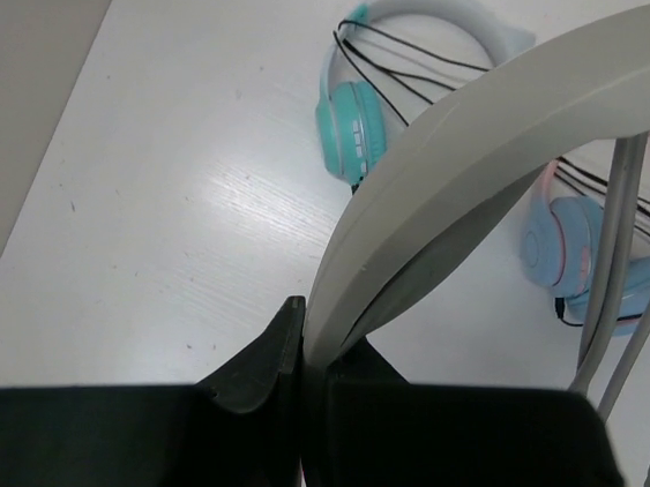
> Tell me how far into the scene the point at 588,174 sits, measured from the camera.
17.0 in
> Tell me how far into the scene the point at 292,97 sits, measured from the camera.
17.9 in
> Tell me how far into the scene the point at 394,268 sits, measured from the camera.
3.1 in
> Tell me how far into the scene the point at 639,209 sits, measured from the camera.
16.8 in
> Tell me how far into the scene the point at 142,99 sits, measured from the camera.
18.2 in
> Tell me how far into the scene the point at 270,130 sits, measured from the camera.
17.9 in
